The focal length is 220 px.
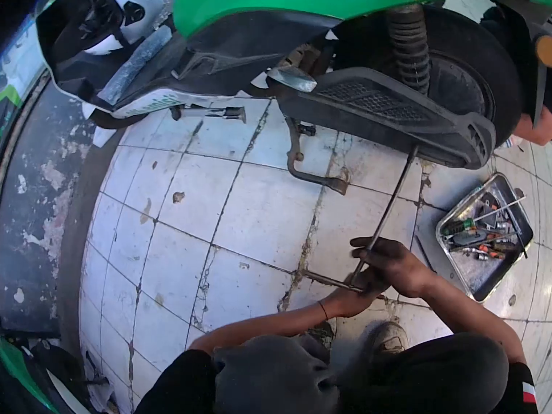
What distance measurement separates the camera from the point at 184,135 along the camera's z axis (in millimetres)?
895

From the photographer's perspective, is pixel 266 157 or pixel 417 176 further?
pixel 266 157

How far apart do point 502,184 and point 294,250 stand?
0.754 meters

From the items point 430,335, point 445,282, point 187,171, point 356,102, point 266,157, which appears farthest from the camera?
point 187,171

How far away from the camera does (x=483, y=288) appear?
1.350 ft

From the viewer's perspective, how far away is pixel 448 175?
562mm

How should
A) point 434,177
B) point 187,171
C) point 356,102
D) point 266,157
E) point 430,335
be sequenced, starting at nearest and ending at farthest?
1. point 356,102
2. point 430,335
3. point 434,177
4. point 266,157
5. point 187,171

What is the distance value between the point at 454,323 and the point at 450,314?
20mm

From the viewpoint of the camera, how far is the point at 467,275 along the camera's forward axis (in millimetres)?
454

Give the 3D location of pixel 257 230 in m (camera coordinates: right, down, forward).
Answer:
(-0.059, 0.072, 0.689)

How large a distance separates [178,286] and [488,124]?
962 millimetres

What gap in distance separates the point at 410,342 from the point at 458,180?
53.3 centimetres

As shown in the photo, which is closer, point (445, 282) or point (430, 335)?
point (445, 282)

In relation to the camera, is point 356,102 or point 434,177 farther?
point 434,177

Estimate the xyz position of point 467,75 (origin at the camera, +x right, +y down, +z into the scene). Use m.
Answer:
(0.347, -0.262, 0.248)

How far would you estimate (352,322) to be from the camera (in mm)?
527

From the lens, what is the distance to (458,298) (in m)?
0.229

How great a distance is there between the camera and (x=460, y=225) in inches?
18.75

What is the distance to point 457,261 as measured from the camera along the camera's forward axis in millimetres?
484

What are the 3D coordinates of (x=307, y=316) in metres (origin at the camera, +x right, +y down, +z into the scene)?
(0.052, 0.195, 0.361)

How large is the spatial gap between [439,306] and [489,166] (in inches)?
25.81

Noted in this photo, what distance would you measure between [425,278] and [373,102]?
289 millimetres

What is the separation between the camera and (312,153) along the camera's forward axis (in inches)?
27.85
